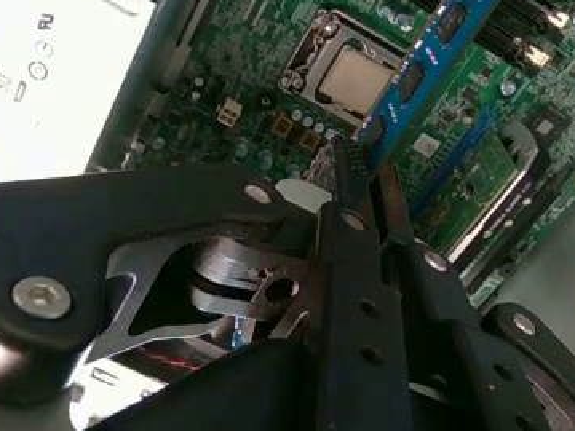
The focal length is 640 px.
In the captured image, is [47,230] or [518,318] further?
[518,318]

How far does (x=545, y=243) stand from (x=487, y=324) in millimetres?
307

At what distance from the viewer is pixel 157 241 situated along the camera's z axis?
0.098 m

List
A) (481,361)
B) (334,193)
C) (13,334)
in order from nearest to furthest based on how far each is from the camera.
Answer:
1. (13,334)
2. (481,361)
3. (334,193)

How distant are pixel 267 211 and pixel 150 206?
27 millimetres

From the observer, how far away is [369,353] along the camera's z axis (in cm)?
8.7

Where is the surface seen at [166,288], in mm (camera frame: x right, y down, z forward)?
(-22, 13, 115)

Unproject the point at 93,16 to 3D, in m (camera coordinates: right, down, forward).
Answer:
(-0.062, -0.064, 0.205)

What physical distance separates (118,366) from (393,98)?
16.2cm

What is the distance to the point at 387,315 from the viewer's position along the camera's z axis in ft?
0.319

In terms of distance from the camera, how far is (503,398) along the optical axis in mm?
89

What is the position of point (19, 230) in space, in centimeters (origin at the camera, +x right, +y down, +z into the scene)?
(-3.5, 0.2, 8.4)

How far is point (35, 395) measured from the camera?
7.5 centimetres

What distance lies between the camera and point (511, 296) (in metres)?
0.406

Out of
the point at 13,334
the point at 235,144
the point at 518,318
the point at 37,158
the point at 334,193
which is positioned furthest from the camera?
the point at 235,144

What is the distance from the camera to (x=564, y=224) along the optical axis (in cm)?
38.9

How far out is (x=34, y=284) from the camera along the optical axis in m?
0.077

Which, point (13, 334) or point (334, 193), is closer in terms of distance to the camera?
point (13, 334)

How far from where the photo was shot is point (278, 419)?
0.079m

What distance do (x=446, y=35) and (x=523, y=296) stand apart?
269 millimetres

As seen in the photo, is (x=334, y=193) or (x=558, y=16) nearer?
(x=334, y=193)

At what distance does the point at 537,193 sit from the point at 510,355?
0.299 metres

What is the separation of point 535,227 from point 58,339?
0.369 m
